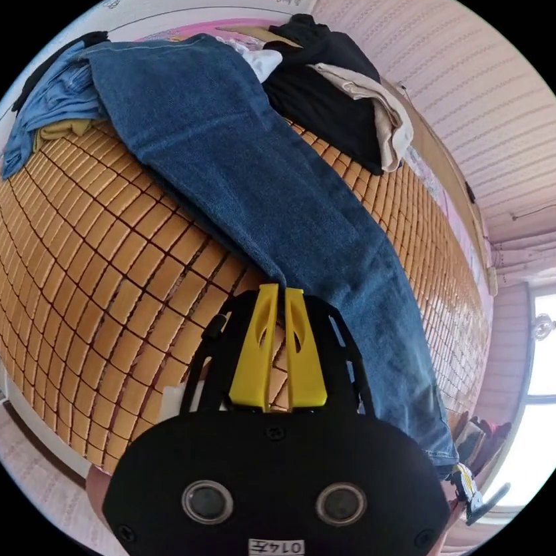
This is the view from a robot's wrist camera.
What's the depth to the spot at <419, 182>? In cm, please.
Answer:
39.9 centimeters
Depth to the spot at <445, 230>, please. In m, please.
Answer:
0.420 meters
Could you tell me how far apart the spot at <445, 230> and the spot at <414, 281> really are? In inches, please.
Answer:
12.0 inches
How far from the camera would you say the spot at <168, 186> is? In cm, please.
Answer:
16.0 centimeters
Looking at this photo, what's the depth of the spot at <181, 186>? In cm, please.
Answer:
15.9 centimeters
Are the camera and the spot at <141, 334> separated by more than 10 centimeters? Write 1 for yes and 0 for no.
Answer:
1
